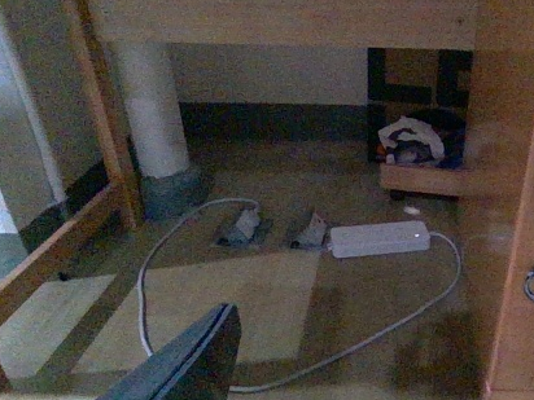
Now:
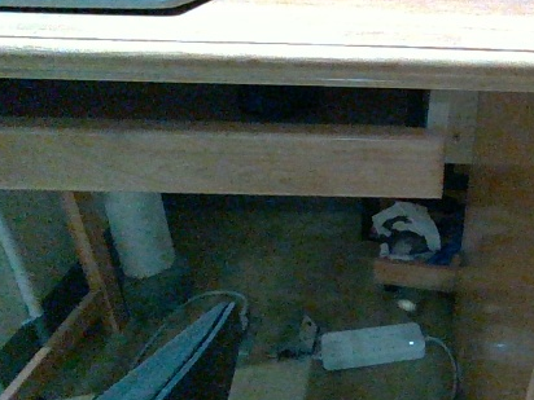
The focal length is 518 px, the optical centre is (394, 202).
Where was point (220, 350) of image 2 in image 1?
on the gripper
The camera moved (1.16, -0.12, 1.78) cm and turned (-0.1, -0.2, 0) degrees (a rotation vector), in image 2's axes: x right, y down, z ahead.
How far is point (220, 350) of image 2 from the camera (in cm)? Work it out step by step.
In image 1: it moves with the camera, so can't triangulate
Depth: about 9.1 cm
